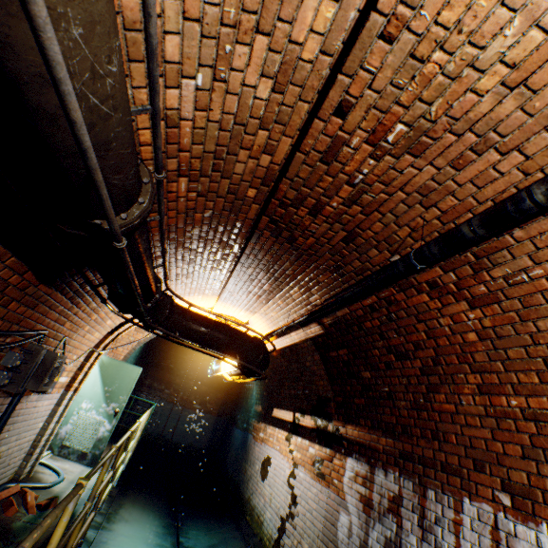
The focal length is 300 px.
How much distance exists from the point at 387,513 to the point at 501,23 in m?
4.45

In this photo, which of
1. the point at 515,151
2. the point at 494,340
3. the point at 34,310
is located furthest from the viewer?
the point at 34,310

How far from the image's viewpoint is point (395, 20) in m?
1.44

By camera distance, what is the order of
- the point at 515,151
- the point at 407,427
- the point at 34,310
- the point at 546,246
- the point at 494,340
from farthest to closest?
the point at 407,427, the point at 34,310, the point at 494,340, the point at 546,246, the point at 515,151

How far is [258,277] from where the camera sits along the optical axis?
453cm

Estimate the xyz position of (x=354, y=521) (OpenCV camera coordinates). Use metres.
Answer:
(1.05, 3.25, 3.99)

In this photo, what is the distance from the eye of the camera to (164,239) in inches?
103

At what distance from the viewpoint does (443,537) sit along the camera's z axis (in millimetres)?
2867

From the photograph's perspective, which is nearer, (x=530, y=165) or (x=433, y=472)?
(x=530, y=165)

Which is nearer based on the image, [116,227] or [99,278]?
[116,227]

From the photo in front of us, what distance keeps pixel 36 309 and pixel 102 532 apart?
5.70m

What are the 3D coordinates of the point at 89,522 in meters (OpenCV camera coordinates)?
(-2.33, 3.15, 3.75)

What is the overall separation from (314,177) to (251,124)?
627 millimetres

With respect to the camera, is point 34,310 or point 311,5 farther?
point 34,310

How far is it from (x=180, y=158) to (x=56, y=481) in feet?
18.5

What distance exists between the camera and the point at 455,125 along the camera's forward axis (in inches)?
70.4

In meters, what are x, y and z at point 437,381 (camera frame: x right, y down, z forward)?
(1.69, 1.12, 3.21)

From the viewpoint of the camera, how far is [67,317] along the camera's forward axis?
3815 mm

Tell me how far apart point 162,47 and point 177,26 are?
129 mm

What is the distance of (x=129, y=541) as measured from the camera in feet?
19.5

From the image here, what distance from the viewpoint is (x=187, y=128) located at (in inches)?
84.0

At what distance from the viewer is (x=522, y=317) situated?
235 cm

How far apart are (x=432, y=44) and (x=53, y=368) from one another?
15.5 ft
